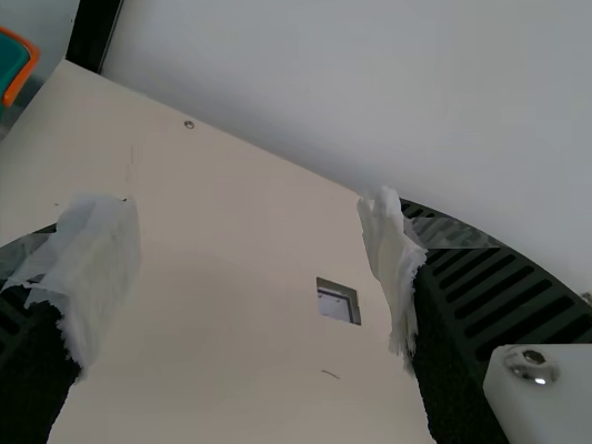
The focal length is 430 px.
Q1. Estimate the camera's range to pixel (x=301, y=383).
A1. 43.5 cm.

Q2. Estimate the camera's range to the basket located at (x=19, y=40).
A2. 42.8 cm.

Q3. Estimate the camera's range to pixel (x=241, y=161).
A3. 58.9 cm.

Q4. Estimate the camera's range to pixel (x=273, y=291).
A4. 48.4 cm.

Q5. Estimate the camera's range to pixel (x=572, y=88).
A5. 60.9 cm.

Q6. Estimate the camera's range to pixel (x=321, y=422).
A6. 42.3 cm.

